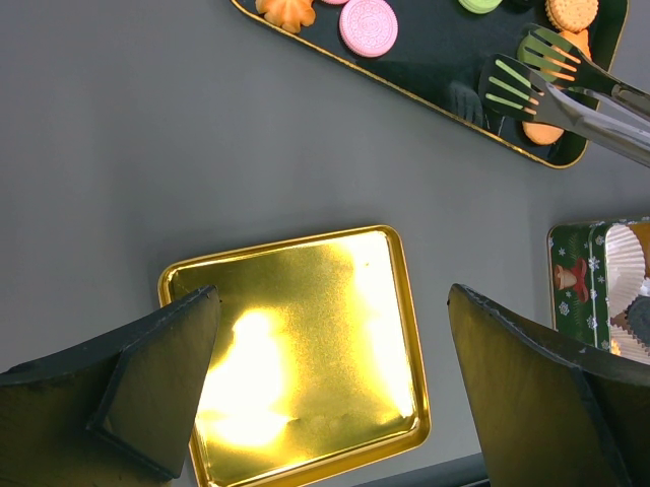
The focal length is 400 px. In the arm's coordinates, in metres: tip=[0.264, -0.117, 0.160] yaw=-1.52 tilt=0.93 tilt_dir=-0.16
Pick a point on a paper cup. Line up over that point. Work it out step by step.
Paper cup: at (624, 253)
Going straight down, the gripper lands at: (281, 277)
Gap right in the picture ≈ 0.289 m
Gap up in the picture ≈ 0.017 m
Picture right, in the arm's axes = (cos(yaw), sin(yaw)) = (cos(-1.52), sin(-1.52)) = (0.051, -0.999)
Picture up, in the arm's axes = (-sin(yaw), cos(yaw)) = (0.999, 0.051)
Move = gap right × picture right + gap up × picture up = 0.289 × (0.051, -0.999) + 0.017 × (0.999, 0.051) = (0.032, -0.288) m
Goal = tip + move = (0.264, -0.117) + (0.032, -0.288) = (0.296, -0.405) m
Distance to move = √(0.032² + (-0.288)²) = 0.290 m
Lined up already (within 0.02 m)? 0.290 ≥ 0.02, so no
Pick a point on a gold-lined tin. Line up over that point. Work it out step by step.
Gold-lined tin: at (315, 390)
Going straight down, the gripper lands at: (281, 277)
Gap right in the picture ≈ 0.026 m
Gap up in the picture ≈ -0.085 m
Picture right, in the arm's axes = (cos(yaw), sin(yaw)) = (cos(-1.52), sin(-1.52)) = (0.051, -0.999)
Picture up, in the arm's axes = (-sin(yaw), cos(yaw)) = (0.999, 0.051)
Move = gap right × picture right + gap up × picture up = 0.026 × (0.051, -0.999) + (-0.085) × (0.999, 0.051) = (-0.084, -0.030) m
Goal = tip + move = (0.264, -0.117) + (-0.084, -0.030) = (0.180, -0.147) m
Distance to move = √((-0.084)² + (-0.030)²) = 0.089 m
Lined up already (within 0.02 m)? 0.089 ≥ 0.02, so no
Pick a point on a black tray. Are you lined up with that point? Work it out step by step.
Black tray: at (434, 61)
Going straight down, the gripper lands at: (281, 277)
Gap right in the picture ≈ 0.119 m
Gap up in the picture ≈ 0.169 m
Picture right, in the arm's axes = (cos(yaw), sin(yaw)) = (cos(-1.52), sin(-1.52)) = (0.051, -0.999)
Picture up, in the arm's axes = (-sin(yaw), cos(yaw)) = (0.999, 0.051)
Move = gap right × picture right + gap up × picture up = 0.119 × (0.051, -0.999) + 0.169 × (0.999, 0.051) = (0.175, -0.110) m
Goal = tip + move = (0.264, -0.117) + (0.175, -0.110) = (0.439, -0.227) m
Distance to move = √(0.175² + (-0.110)²) = 0.207 m
Lined up (within 0.02 m)? 0.207 ≥ 0.02, so no
